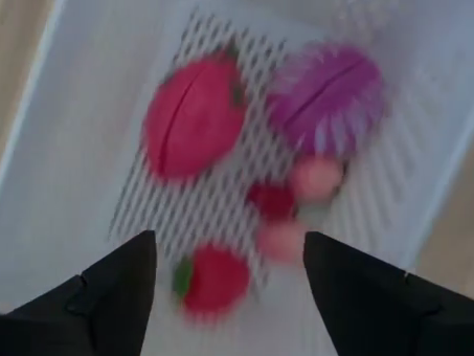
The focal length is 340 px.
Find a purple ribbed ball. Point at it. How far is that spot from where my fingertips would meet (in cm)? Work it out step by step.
Where the fingertips would meet: pixel (231, 250), depth ≈ 11.0 cm
Purple ribbed ball: pixel (330, 94), depth ≈ 16.5 cm
Ahead = object depth − fingertip depth = 16.5 − 11.0 = 5.5 cm
Right of the fingertips ≈ 5.3 cm
Down from the fingertips ≈ -6.6 cm
Distance = √(ahead² + right² + down²) = √(5.5² + 5.3² + (-6.6)²) = 10.1 cm
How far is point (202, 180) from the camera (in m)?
0.219
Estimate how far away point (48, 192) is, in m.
0.178
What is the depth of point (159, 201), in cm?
22.2
